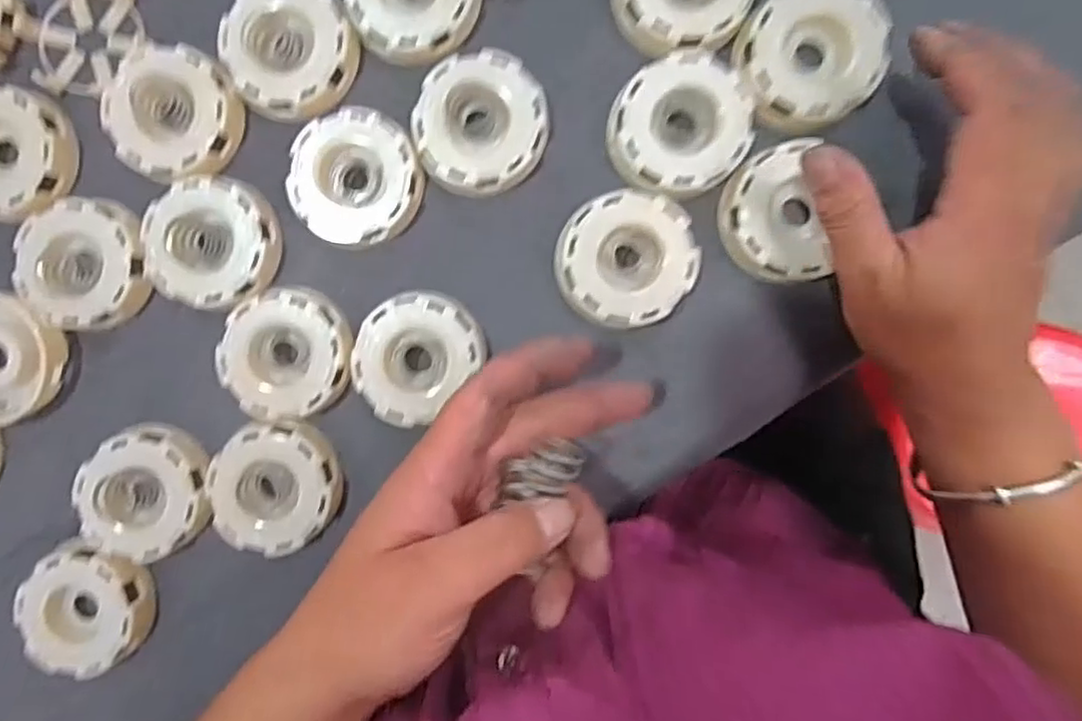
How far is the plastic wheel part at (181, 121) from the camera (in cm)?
34.3
